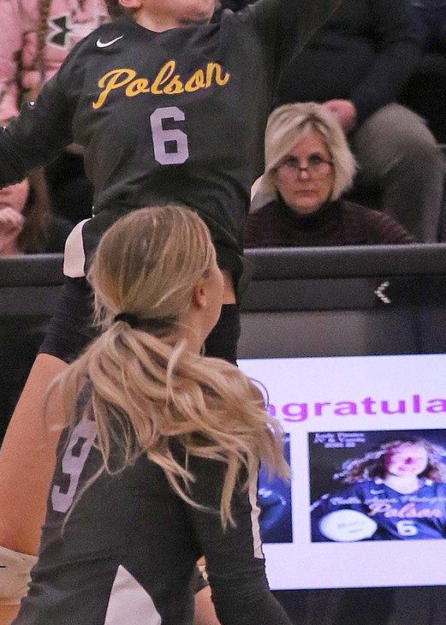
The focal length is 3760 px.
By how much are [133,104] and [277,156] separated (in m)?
4.69

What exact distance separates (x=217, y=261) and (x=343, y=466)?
477cm

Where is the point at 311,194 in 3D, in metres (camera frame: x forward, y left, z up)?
(12.75, -0.30, 0.40)

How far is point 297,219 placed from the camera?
12.8 meters

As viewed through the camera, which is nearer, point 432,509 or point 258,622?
point 258,622

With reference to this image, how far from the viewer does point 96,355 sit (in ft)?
20.9

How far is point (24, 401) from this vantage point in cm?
851

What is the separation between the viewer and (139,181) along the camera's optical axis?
7.96 m

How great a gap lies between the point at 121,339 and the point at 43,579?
1.42 ft

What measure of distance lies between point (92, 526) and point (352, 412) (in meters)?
5.86

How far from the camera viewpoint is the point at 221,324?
820cm

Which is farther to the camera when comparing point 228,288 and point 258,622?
point 228,288

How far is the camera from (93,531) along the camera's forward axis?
6.28 meters

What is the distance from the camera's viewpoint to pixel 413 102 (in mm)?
15541

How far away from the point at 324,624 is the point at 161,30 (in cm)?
424

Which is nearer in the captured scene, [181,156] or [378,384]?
[181,156]

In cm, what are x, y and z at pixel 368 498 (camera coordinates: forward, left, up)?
(1210, -47, -60)

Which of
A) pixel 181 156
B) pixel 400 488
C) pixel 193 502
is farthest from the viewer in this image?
pixel 400 488

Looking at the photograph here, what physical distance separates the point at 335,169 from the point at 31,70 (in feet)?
6.06

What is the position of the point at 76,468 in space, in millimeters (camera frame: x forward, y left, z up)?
(6377, 248, -265)

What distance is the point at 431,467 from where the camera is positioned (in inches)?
477

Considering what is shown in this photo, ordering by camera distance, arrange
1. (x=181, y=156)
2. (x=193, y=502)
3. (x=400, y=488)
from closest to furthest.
(x=193, y=502) → (x=181, y=156) → (x=400, y=488)

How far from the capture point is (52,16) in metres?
14.2
